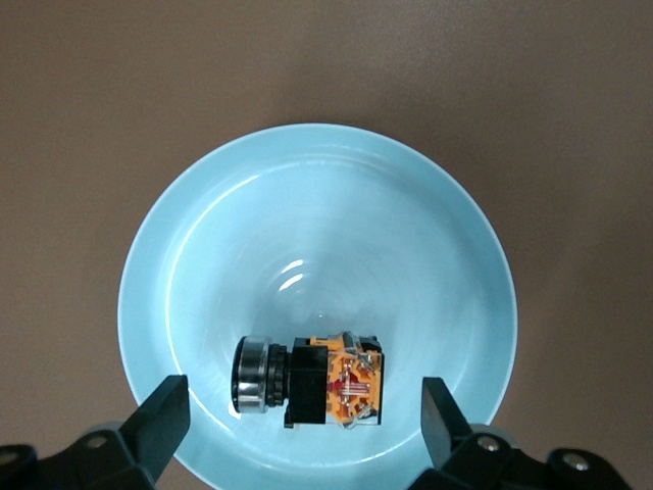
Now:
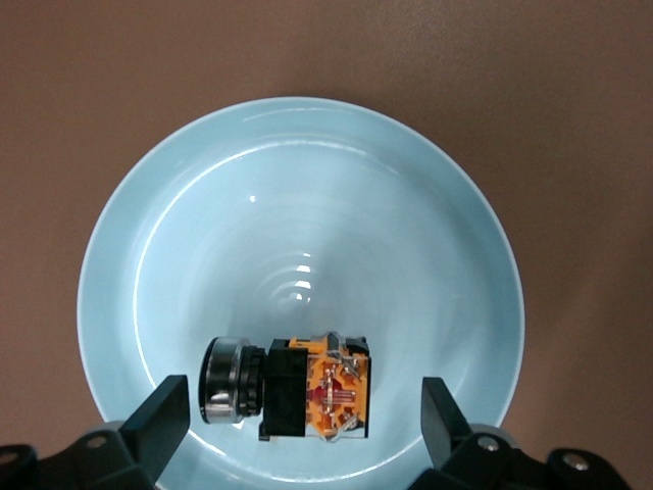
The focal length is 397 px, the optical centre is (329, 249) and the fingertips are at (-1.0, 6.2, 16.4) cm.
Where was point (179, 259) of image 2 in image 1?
[206, 267]
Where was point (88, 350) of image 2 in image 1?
[126, 348]
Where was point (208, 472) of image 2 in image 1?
[233, 458]
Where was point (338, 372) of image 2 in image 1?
[354, 366]
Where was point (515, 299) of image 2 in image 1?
[509, 298]
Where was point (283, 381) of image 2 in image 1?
[306, 375]
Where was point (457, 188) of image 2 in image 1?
[452, 197]
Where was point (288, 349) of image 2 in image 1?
[309, 347]
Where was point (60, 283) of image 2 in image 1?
[97, 288]
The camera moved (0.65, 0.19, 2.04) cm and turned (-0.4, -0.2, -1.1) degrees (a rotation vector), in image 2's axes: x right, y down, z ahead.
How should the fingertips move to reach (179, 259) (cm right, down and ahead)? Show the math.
In image 1: (206, 267)
Lens distortion: small
Corrected for the turn = (206, 267) rotated by (0.4, 0.2, 1.1) degrees = (207, 262)
Parallax in x = 207 - 179 = 28 px
Pixels from centre = 207 - 329 = -122 px
Depth = (focal length * move right - pixels from centre * move ahead) / parallax = (397 * 0.65 - (-122) * 2.04) / 28 = (258.05 - (-248.88)) / 28 = 506.93 / 28 = 18.1 cm
Right of the camera = (x - centre x) * depth / focal length = (179 - 329) * 18.1 / 397 = -6.8 cm
Down from the camera = (y - centre y) * depth / focal length = (259 - 249) * 18.1 / 397 = 0.5 cm
From the fingertips = (right, down, depth) - fingertips = (-6.8, 0.5, 18.1) - (-1.0, 6.2, 16.4) = (-5.8, -5.7, 1.7) cm
Would the fingertips close on that exact spot? no
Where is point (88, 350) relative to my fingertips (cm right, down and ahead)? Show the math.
In image 1: (126, 348)
Lens distortion: small
Corrected for the turn = (126, 348) rotated by (0.4, 0.2, 1.1) degrees = (126, 341)
Parallax in x = 126 - 88 = 38 px
Pixels from centre = 126 - 329 = -203 px
Depth = (focal length * move right - pixels from centre * move ahead) / parallax = (397 * 0.65 - (-203) * 2.04) / 38 = (258.05 - (-414.12)) / 38 = 672.17 / 38 = 17.7 cm
Right of the camera ~ -10.9 cm
Down from the camera ~ 4.6 cm
From the fingertips = (right, down, depth) - fingertips = (-10.9, 4.6, 17.7) - (-1.0, 6.2, 16.4) = (-9.9, -1.6, 1.3) cm
Would the fingertips close on that exact spot? no
